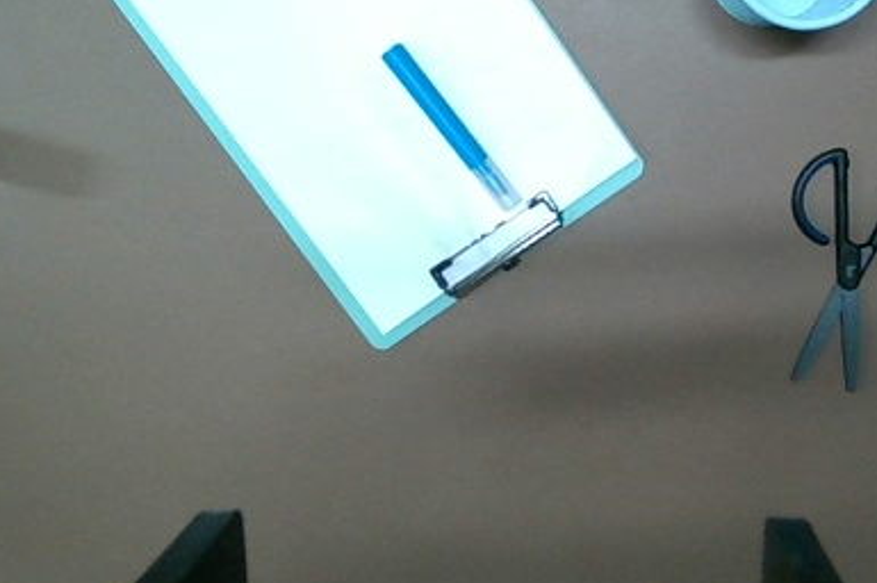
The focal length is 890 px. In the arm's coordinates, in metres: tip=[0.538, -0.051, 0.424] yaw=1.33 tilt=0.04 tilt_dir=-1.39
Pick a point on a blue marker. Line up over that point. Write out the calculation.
Blue marker: pixel (395, 58)
Where the gripper would land: (570, 225)
Offset right in the picture ≈ -0.108 m
Offset up in the picture ≈ 0.110 m
Picture right, in the arm's axes = (cos(yaw), sin(yaw)) = (cos(1.33), sin(1.33)) = (0.238, 0.971)
Picture up, in the arm's axes = (-sin(yaw), cos(yaw)) = (-0.971, 0.238)
Move = offset right * picture right + offset up * picture up = -0.108 * (0.238, 0.971) + 0.110 * (-0.971, 0.238) = (-0.133, -0.079) m
Goal = tip + move = (0.538, -0.051) + (-0.133, -0.079) = (0.405, -0.130) m
Length of the move = sqrt((-0.133)^2 + (-0.079)^2) = 0.155 m
Lined up before the move (within 0.02 m)? 0.155 >= 0.02, so no
